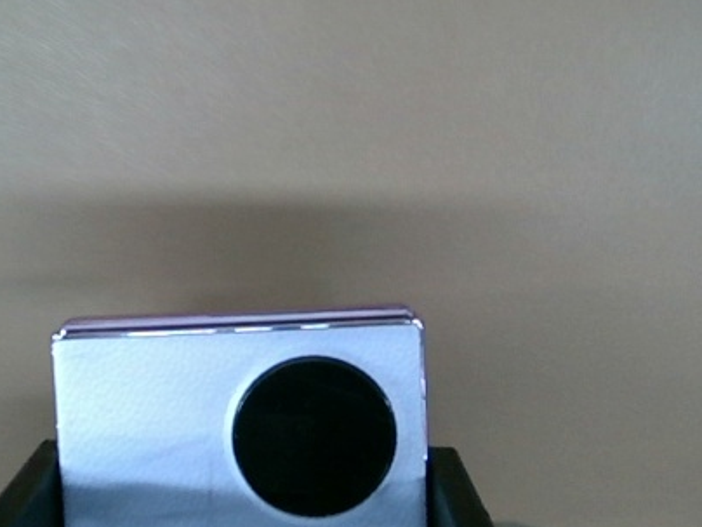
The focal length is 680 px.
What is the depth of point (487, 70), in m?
0.240
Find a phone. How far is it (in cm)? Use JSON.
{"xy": [242, 453], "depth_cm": 13.0}
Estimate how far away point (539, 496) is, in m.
0.262
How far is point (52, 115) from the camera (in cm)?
21.7
